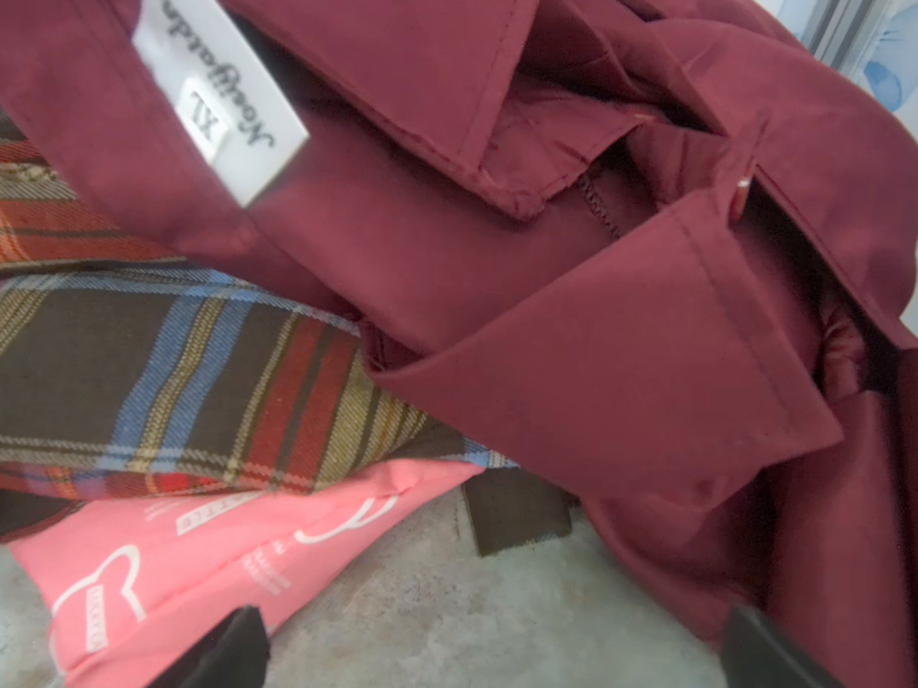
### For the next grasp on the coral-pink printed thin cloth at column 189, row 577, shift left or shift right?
left

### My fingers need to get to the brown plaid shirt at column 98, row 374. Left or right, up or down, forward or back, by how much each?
99 millimetres left, 28 millimetres up and 49 millimetres forward

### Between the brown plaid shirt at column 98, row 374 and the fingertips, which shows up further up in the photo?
the brown plaid shirt at column 98, row 374

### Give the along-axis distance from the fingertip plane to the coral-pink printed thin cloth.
26 millimetres

